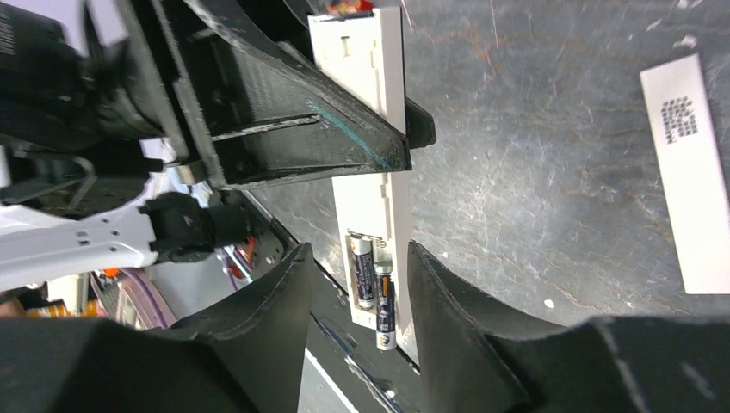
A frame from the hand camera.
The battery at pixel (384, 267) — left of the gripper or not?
nope
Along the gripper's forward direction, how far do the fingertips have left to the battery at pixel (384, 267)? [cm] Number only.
0.7
